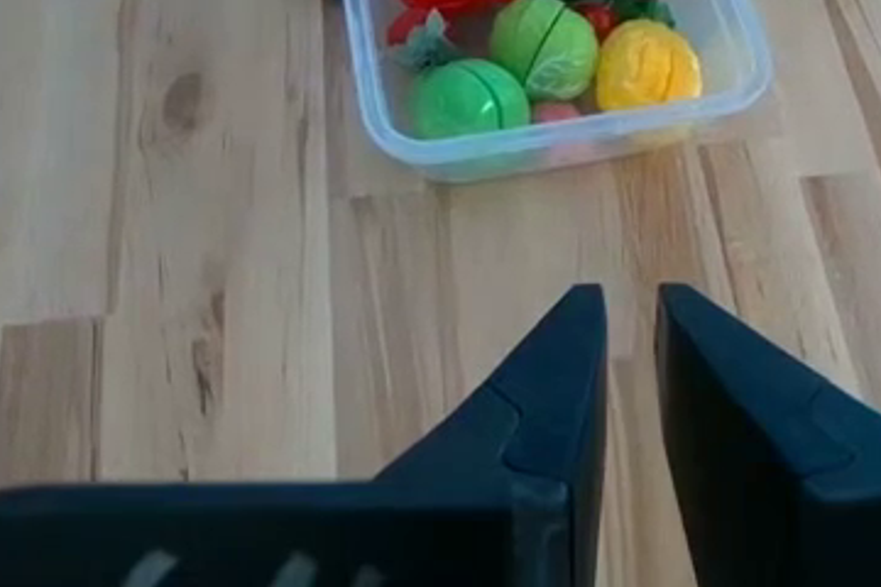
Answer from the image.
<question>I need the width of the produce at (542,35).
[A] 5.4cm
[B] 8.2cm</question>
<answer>[A]</answer>
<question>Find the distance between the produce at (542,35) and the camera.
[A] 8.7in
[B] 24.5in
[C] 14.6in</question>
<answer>[C]</answer>
